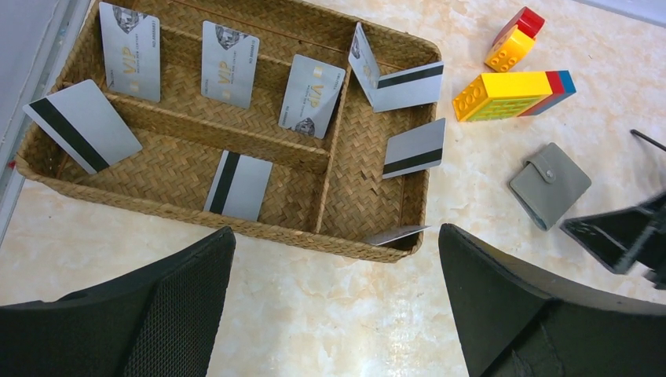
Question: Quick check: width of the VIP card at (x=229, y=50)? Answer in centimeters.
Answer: 5.5 cm

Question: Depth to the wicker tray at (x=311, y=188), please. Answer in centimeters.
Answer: 37.4 cm

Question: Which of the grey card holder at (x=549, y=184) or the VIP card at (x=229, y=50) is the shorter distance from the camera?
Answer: the VIP card

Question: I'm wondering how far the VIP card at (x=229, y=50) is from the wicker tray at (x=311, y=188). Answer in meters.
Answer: 0.162 m

